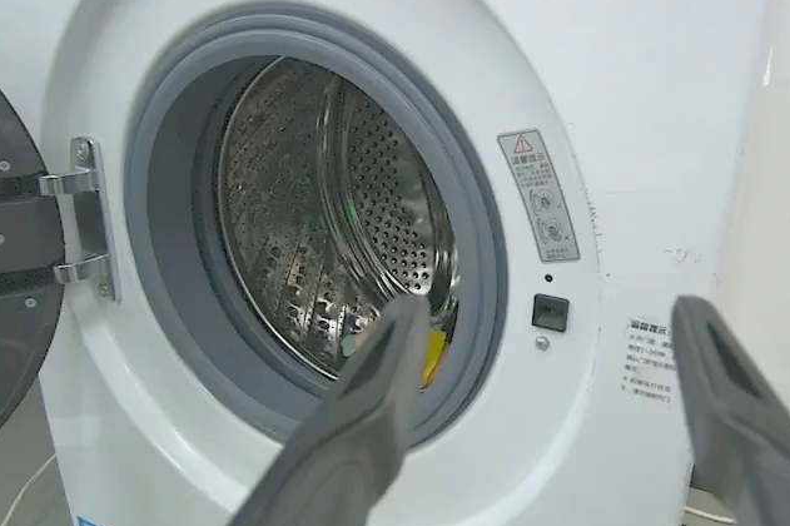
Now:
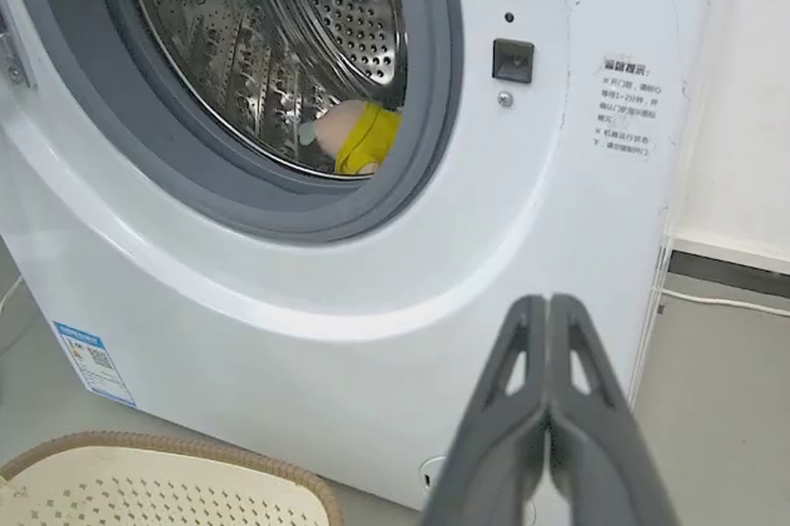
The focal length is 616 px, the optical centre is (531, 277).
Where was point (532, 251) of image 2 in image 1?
[562, 482]
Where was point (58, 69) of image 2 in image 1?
[143, 286]
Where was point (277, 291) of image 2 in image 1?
hidden
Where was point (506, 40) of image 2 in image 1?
[545, 295]
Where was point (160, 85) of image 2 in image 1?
[229, 303]
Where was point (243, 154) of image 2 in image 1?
[288, 363]
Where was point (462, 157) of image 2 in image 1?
[499, 389]
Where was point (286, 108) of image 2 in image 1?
[329, 316]
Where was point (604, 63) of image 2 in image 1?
[630, 322]
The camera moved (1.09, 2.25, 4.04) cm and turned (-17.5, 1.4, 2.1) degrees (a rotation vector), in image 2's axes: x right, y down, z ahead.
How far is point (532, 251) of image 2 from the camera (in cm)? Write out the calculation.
Match in image 1: (562, 482)
Lens distortion: small
With the camera's turn undone = (562, 482) rotated by (17.5, -1.4, -2.1) degrees = (549, 286)
Shift in y = 286 - 251 = 35 px
Pixels from centre = 286 - 277 = 9 px
Depth = (focal length * move down - pixels from centre * move ahead) / shift = (616 * 2.25 - 9 * 4.04) / 35 = (1386 - 36.36) / 35 = 1349.64 / 35 = 38.6 cm
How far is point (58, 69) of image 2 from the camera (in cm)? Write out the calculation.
Match in image 1: (143, 286)
Lens distortion: too large to triangulate
Estimated depth: about 45.2 cm
